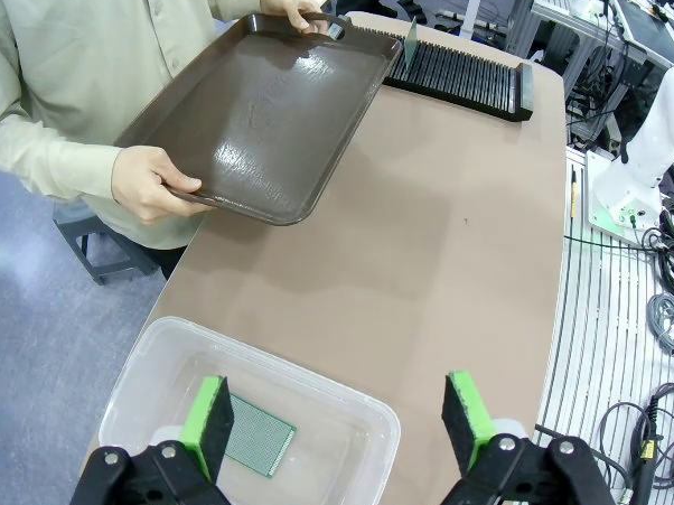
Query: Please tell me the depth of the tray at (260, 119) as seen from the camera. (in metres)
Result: 0.508 metres.
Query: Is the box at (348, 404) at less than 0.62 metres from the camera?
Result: Yes.
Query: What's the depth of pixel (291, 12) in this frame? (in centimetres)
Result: 57.5 centimetres.
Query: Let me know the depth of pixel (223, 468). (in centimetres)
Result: 47.0 centimetres.
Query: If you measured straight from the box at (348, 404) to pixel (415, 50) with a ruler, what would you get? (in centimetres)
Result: 77.1 centimetres.
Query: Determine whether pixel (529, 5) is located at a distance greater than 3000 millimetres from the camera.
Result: No.
